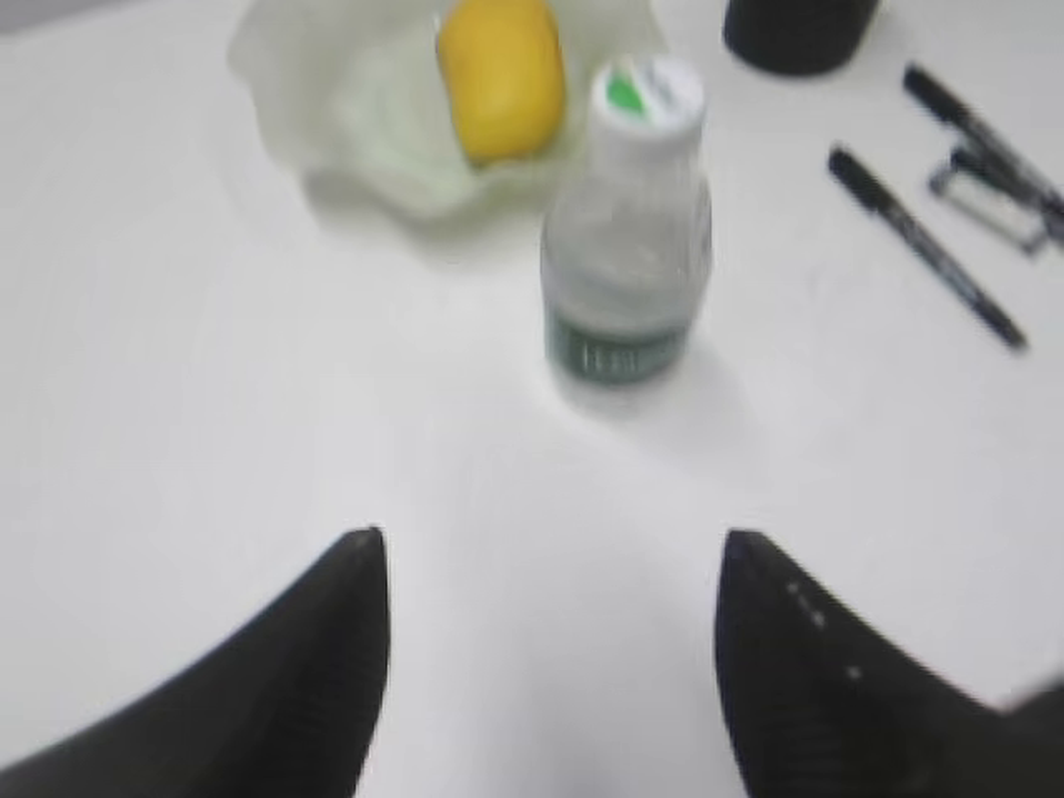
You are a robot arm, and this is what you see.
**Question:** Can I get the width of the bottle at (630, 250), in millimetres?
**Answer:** about 53 millimetres

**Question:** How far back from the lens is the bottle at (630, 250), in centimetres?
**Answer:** about 24.8 centimetres

